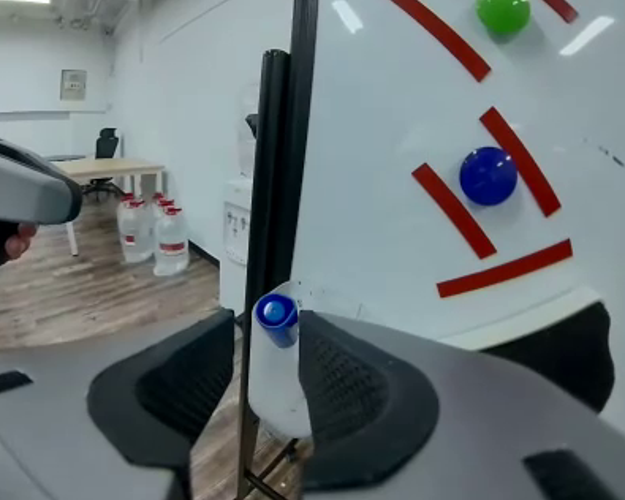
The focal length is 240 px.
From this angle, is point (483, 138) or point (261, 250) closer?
point (483, 138)

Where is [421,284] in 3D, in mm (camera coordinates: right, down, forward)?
(68, 23, 151)

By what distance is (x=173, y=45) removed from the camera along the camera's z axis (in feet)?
4.816

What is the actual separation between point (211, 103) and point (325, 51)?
1780 mm

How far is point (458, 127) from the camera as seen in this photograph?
0.111 meters

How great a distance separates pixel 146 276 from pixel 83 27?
14.523ft

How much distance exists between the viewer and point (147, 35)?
1.636 metres

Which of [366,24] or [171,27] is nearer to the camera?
[366,24]

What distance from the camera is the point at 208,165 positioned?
1.636m

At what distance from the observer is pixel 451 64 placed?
0.324 ft

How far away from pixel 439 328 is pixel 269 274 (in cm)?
13.4

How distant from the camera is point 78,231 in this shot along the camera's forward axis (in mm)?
1913

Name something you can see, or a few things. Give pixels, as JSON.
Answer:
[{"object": "marker", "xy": [274, 323]}]

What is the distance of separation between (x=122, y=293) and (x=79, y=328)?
40.7 centimetres

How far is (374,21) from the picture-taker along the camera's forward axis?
0.104m

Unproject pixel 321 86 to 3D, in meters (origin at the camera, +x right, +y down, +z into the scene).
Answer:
(0.010, -0.107, 0.136)

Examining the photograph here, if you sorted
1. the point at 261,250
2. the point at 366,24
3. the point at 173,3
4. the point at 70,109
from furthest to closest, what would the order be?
the point at 70,109
the point at 173,3
the point at 261,250
the point at 366,24

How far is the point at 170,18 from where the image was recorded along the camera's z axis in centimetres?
137.0
